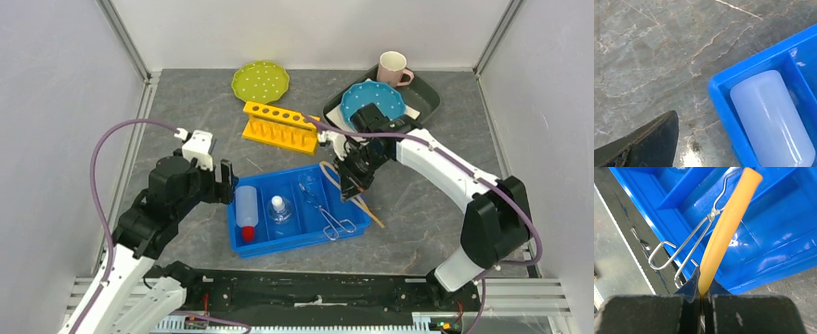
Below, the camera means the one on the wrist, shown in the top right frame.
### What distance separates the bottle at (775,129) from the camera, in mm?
~294 millimetres

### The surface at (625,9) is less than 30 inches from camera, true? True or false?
true

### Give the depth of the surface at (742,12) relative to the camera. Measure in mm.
~383 millimetres

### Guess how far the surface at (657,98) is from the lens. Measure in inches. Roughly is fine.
~15 inches

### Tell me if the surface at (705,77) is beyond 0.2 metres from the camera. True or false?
true

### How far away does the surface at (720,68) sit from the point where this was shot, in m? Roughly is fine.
~0.37 metres

